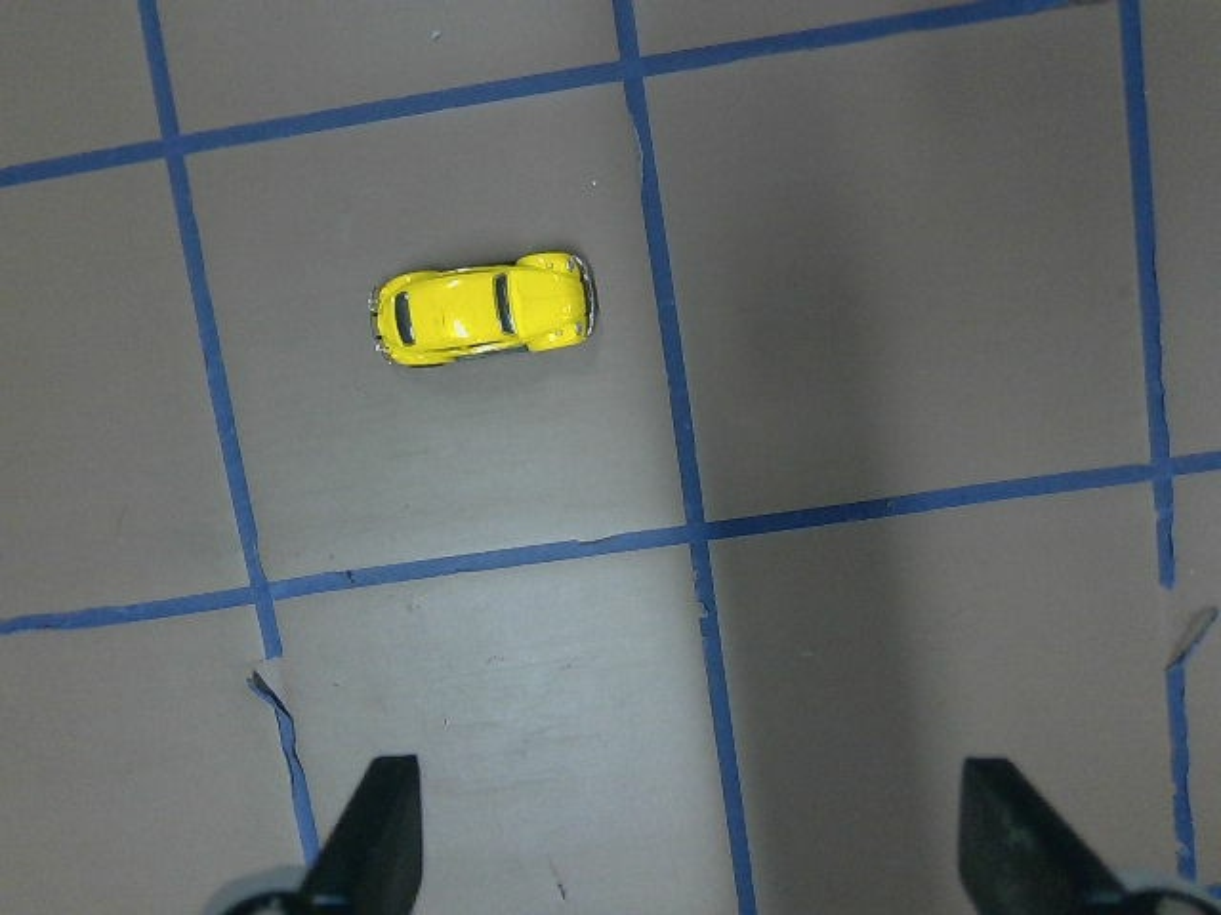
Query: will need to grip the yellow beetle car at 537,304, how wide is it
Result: 4.1 cm
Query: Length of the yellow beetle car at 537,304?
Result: 11.4 cm
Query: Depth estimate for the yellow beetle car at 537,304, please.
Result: 43.2 cm
